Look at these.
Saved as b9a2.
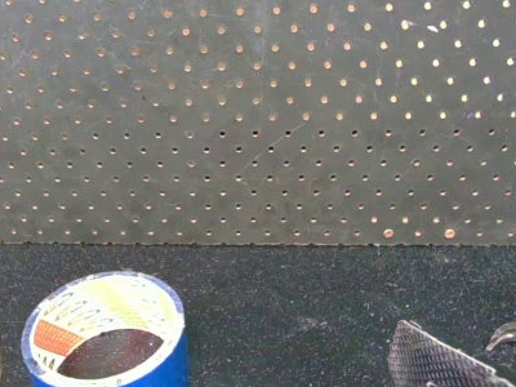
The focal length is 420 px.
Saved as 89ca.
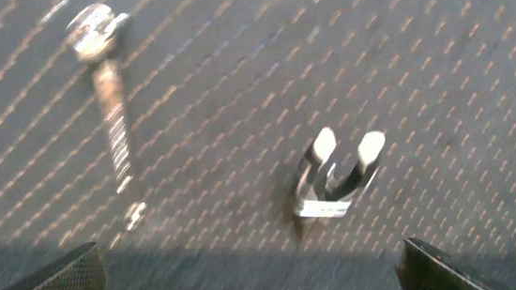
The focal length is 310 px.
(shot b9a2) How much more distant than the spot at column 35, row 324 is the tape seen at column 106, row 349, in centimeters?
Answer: 5.2
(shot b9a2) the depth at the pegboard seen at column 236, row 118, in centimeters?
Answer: 32.7
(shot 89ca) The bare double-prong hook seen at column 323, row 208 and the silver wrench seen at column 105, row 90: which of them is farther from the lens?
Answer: bare double-prong hook
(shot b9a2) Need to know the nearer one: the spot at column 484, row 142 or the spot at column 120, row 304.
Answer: spot at column 120, row 304
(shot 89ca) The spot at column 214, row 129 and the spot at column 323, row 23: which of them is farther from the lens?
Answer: spot at column 214, row 129
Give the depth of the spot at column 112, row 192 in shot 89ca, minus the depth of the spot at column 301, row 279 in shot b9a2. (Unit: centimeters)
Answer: -5.8
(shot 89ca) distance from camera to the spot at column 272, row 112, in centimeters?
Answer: 24.7
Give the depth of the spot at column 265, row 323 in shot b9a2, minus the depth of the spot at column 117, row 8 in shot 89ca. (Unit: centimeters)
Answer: 9.8
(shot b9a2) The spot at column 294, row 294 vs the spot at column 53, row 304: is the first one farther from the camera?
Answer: Yes
